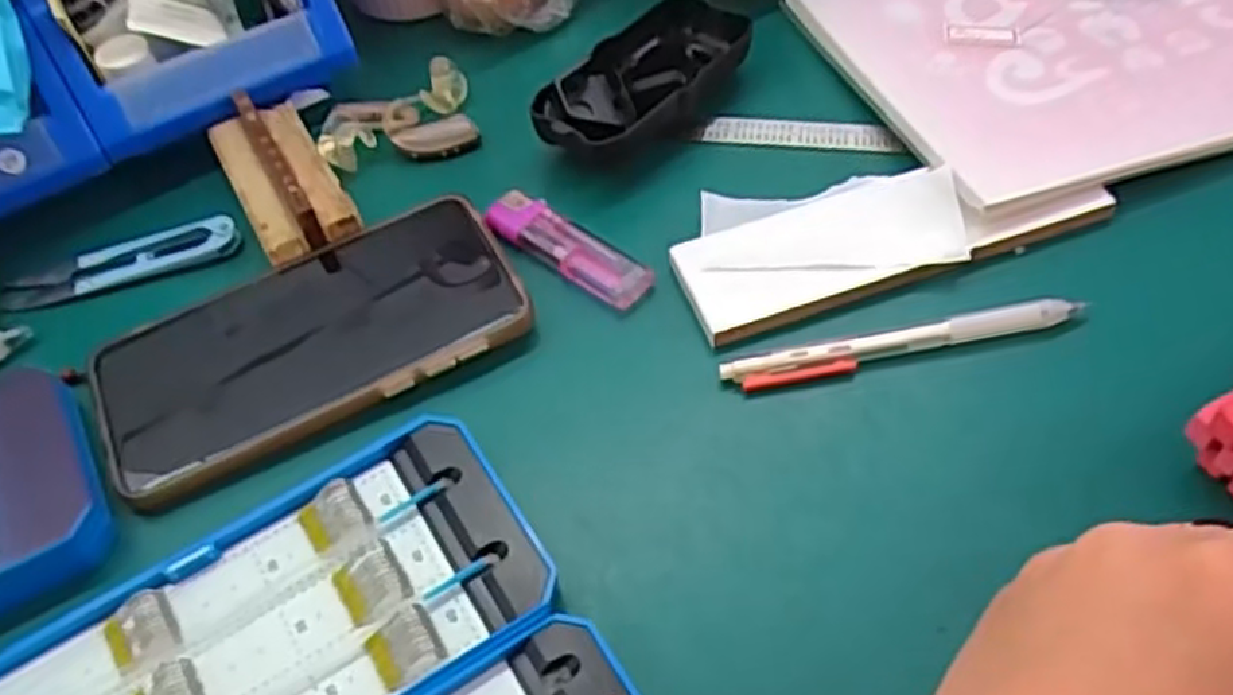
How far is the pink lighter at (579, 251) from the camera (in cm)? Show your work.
Opposite edges: (494, 201), (643, 297)
Physical size across the line of sight ≈ 7.4 cm
Apparent size = √((643 - 494)² + (297 - 201)²) = 177 px
Focal length ≈ 1020 px
Distance = focal length × physical size / apparent size = 1020 × 7.4 / 177 = 42.6 cm
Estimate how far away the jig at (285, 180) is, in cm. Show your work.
Opposite edges: (238, 91), (318, 250)
Physical size across the line of sight ≈ 7.7 cm
Apparent size = √((318 - 238)² + (250 - 91)²) = 178 px
Distance = focal length × physical size / apparent size = 1020 × 7.7 / 178 = 44.1 cm
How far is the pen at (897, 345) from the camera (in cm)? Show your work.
Opposite edges: (719, 379), (1084, 306)
Physical size across the line of sight ≈ 13.9 cm
Apparent size = √((1084 - 719)² + (379 - 306)²) = 372 px
Distance = focal length × physical size / apparent size = 1020 × 13.9 / 372 = 38.1 cm
